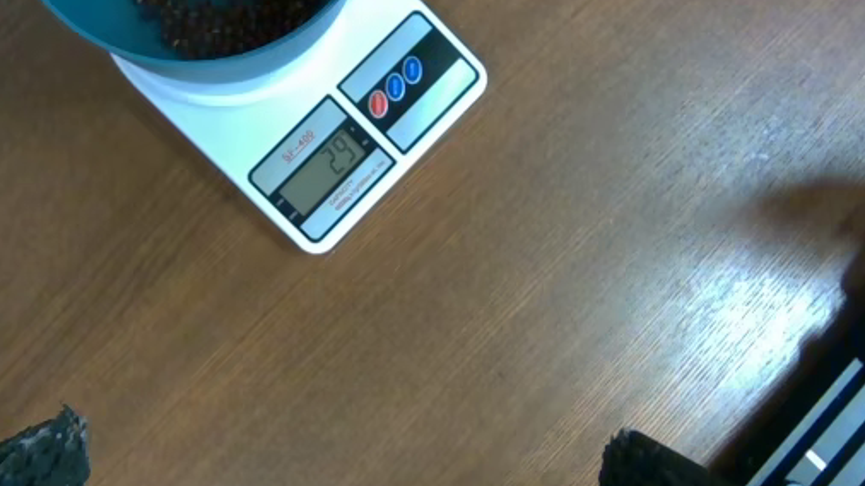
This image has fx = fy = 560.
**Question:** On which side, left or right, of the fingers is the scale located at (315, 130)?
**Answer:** Left.

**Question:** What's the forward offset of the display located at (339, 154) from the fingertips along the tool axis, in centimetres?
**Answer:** 24.2 cm.

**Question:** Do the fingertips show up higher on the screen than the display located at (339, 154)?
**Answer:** No.

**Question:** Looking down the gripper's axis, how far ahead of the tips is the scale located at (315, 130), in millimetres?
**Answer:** 246 mm.

